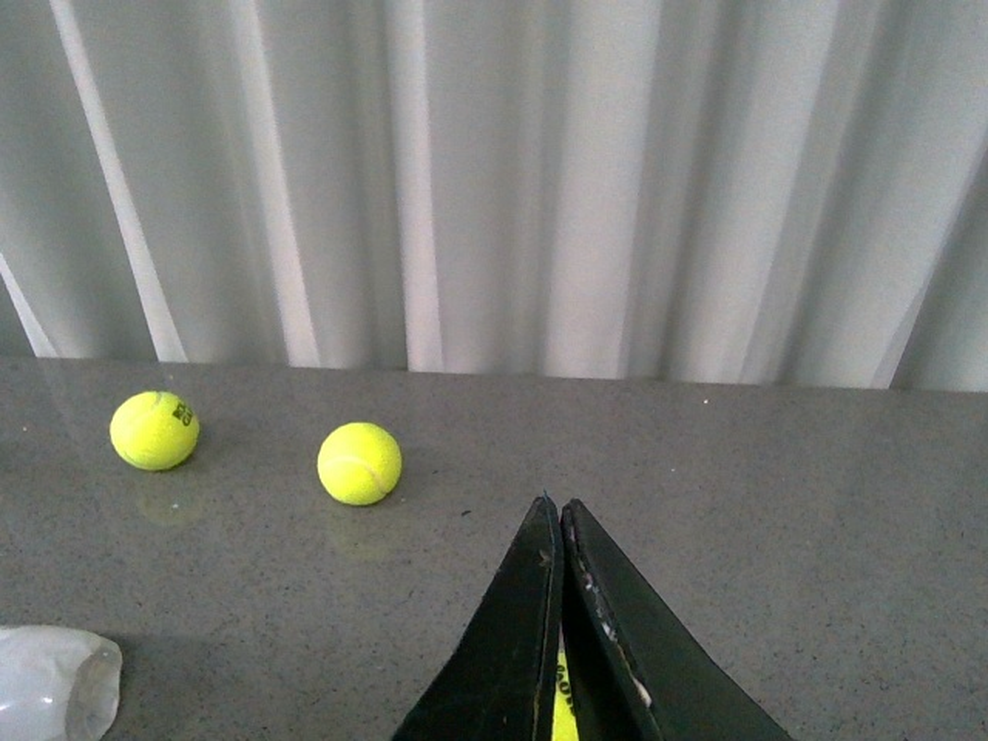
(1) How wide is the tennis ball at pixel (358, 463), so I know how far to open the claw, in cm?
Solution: approximately 6.6 centimeters
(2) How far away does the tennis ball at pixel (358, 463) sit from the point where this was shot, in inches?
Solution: approximately 19.0 inches
